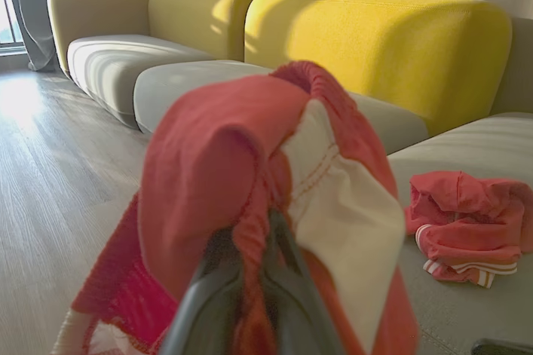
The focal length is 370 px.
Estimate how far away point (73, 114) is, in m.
2.063
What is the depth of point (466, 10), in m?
1.049
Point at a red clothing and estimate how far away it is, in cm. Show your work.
Location: (470, 215)
Endpoints: (464, 280), (479, 179)
Size in the image = sqrt((479 - 464)^2 + (280 - 179)^2) = 102 px
True size: about 12.4 cm
Depth = focal length * true size / size in the image = 370 * 12.4 / 102 = 45.0 cm
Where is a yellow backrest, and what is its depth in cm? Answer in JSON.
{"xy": [413, 48], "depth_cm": 114.8}
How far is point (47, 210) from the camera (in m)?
1.218
